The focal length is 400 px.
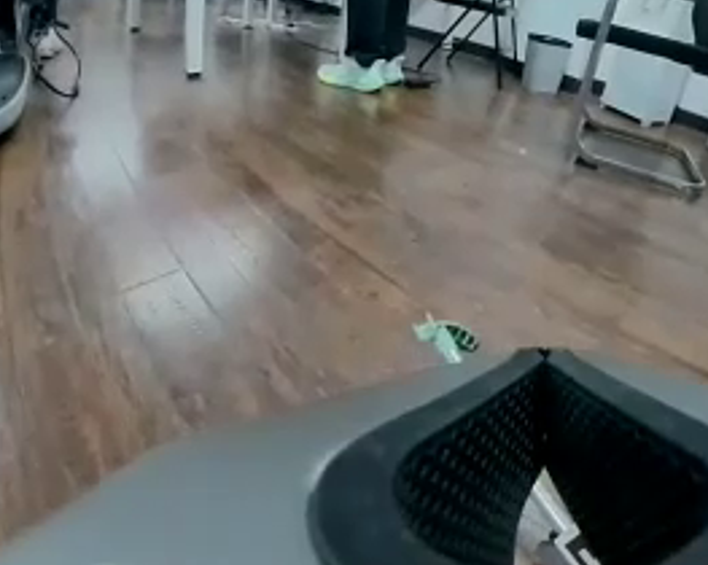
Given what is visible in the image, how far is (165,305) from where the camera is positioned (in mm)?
604

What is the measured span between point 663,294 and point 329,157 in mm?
784

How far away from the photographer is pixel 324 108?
48.47 inches

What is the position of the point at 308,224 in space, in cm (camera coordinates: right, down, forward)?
(-8.3, -10.0, 76.1)

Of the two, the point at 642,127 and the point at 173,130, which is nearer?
the point at 173,130

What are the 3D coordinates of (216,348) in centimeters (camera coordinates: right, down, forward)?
(-17.1, 8.4, 55.5)

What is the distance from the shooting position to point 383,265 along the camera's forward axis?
677mm

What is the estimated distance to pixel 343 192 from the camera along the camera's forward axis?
2.794 feet

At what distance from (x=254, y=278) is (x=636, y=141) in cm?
142.7

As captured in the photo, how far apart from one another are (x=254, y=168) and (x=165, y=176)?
0.183m

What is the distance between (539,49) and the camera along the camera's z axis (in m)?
1.552

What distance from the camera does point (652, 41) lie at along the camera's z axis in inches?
28.29

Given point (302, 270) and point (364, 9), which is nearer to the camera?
point (302, 270)

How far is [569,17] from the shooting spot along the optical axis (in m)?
1.585

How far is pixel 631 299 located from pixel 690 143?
1329 mm

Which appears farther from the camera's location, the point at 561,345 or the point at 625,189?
the point at 625,189

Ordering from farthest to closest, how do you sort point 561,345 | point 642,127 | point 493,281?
point 642,127 → point 493,281 → point 561,345

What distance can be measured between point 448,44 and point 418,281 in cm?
231.2

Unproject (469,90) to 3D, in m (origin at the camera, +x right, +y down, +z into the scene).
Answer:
(0.457, -0.825, 1.583)

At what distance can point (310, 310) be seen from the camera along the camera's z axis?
1.987 ft

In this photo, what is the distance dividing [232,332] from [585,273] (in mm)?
561

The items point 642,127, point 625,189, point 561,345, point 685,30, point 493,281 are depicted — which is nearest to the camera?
point 561,345

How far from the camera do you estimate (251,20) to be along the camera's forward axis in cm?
229.3
